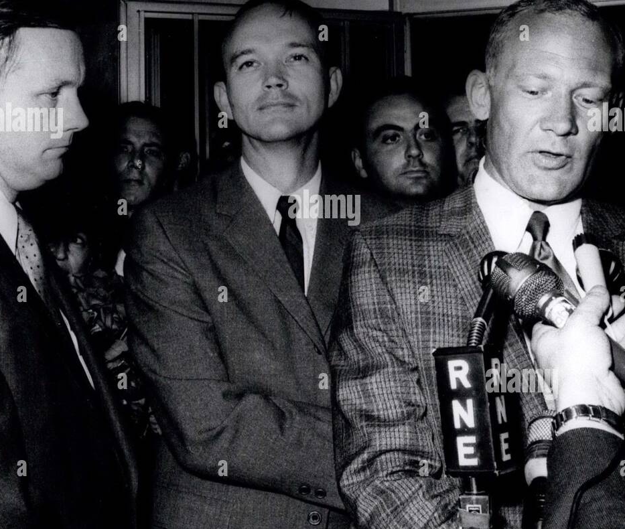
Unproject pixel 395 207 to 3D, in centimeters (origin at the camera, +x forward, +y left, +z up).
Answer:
(233, -19, 13)

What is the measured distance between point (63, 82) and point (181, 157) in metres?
0.31

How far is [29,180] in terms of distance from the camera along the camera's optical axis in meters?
2.33

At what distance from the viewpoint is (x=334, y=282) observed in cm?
228

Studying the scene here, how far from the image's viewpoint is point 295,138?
7.68 ft

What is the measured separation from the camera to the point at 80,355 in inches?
90.7

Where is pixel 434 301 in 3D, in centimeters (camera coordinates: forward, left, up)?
(222, -26, -8)

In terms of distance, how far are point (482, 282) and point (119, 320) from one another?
0.81 m

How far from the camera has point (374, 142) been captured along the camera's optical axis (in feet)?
7.69

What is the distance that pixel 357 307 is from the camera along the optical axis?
2.23m

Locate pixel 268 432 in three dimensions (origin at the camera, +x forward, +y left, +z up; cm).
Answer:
(222, 9, -36)

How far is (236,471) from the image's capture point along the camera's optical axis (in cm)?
222

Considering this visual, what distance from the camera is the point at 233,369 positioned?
2.25 meters

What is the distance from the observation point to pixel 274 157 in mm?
2340

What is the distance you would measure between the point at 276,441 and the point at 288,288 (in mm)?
329

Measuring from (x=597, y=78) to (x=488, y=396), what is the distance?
735 millimetres

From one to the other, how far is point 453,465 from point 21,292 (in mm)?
990

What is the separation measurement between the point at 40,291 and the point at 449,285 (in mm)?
895
